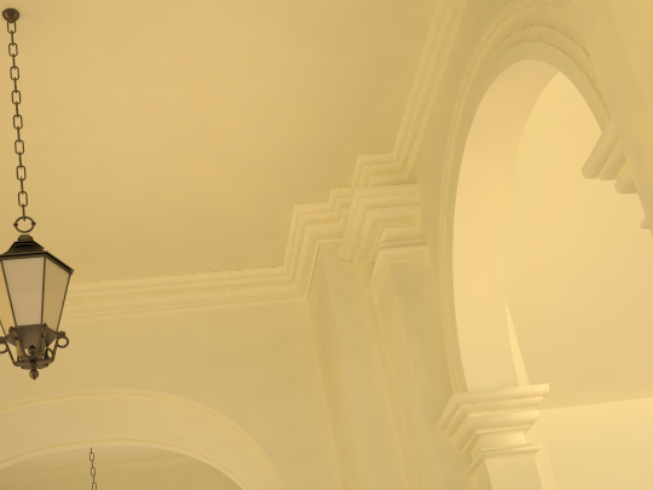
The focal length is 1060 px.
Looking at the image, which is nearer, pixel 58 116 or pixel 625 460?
pixel 58 116

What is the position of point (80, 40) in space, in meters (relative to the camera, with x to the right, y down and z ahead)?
(-1.62, -1.32, 7.14)

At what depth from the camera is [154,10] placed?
7.04 m

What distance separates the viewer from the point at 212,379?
31.3 ft

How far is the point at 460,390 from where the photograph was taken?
7.59 meters

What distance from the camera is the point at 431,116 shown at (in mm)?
8090

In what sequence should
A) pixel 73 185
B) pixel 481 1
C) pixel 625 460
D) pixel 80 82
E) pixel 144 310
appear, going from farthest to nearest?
pixel 625 460
pixel 144 310
pixel 73 185
pixel 80 82
pixel 481 1

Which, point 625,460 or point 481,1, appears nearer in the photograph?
point 481,1

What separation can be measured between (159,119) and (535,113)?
3.08 metres

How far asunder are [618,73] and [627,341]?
366 inches

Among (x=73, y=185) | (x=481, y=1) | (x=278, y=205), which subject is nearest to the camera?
(x=481, y=1)

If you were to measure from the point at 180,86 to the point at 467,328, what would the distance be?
8.71 ft

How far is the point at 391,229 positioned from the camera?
8.55m

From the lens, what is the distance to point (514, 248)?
35.2 ft

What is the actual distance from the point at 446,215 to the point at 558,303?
4.74 m

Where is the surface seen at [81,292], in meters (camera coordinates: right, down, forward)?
(-2.24, 0.43, 9.66)

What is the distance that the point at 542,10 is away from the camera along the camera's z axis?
19.2ft

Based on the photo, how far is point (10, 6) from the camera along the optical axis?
22.3 feet

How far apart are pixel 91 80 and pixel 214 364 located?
3.15m

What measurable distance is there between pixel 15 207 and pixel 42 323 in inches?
125

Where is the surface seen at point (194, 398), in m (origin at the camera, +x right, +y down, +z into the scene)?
(-1.19, 1.38, 9.42)

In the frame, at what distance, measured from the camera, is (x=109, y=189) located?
8.55 meters

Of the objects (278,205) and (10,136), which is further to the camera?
(278,205)
